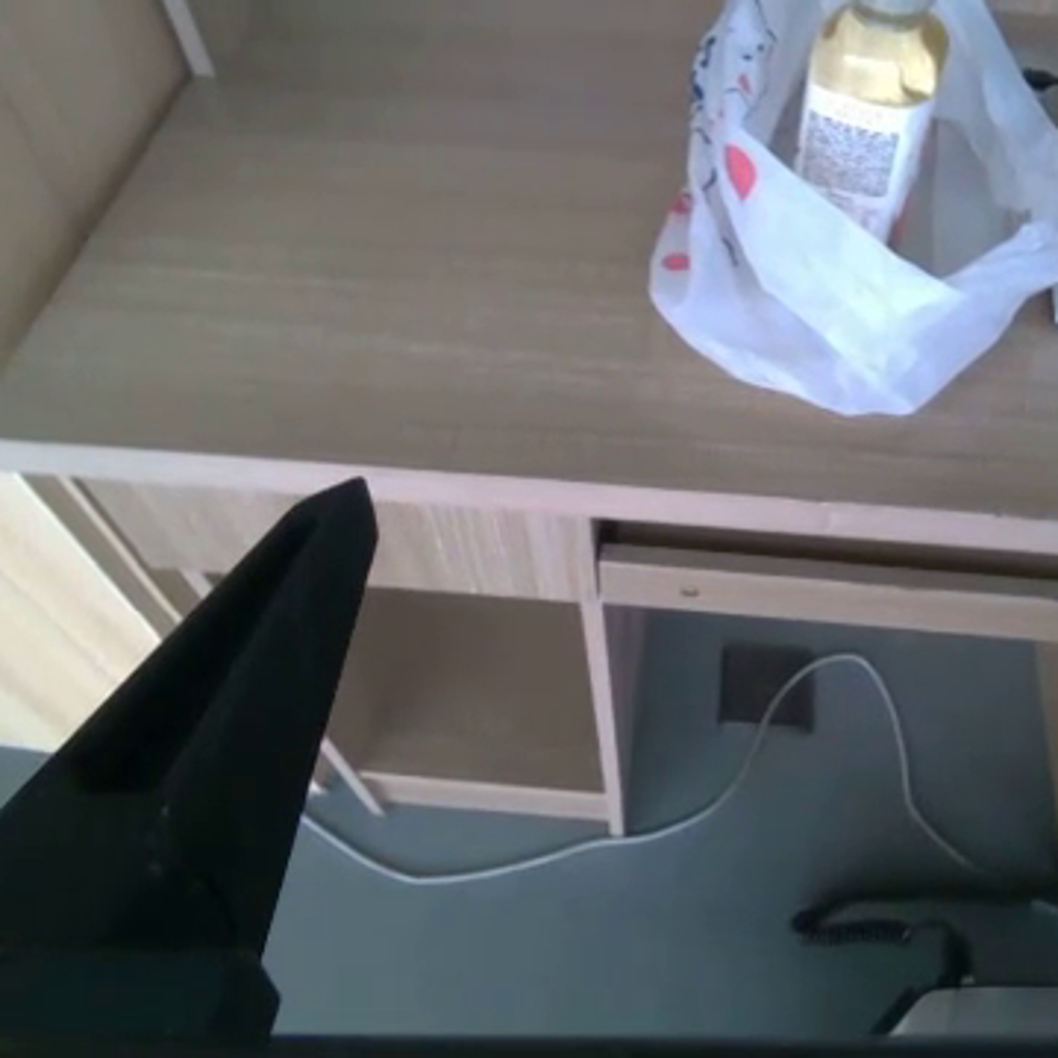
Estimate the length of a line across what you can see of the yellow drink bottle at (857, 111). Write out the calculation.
True size ≈ 5.9 cm
Edge pixels: (802, 101), (926, 125)
Size in the image = √((926 - 802)² + (125 - 101)²) = 126 px
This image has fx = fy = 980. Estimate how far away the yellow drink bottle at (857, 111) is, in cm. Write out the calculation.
Depth = focal length × true size / size in the image = 980 × 5.9 / 126 = 45.9 cm
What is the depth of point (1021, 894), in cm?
103.5
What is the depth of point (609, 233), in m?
0.573
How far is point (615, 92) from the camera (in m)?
0.656
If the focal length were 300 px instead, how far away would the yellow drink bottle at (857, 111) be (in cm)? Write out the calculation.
Depth = focal length × true size / size in the image = 300 × 5.9 / 126 = 14.0 cm
